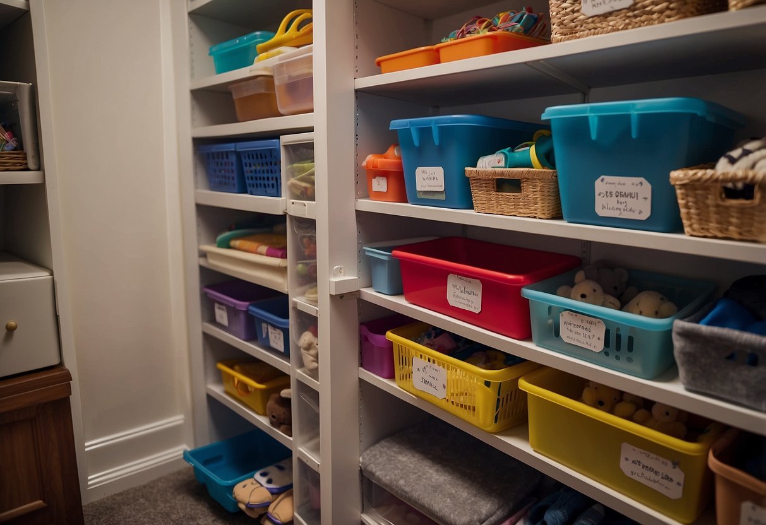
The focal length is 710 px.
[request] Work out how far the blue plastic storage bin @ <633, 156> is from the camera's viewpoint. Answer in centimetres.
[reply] Around 117.5 centimetres.
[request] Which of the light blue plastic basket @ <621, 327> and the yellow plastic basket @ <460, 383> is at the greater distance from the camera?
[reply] The yellow plastic basket.
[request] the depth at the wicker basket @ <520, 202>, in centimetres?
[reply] Its depth is about 134.1 centimetres.
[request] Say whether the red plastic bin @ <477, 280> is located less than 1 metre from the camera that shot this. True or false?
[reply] False
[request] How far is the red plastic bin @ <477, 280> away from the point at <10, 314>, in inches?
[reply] It comes to 45.3 inches.
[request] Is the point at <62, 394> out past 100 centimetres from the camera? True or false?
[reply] True
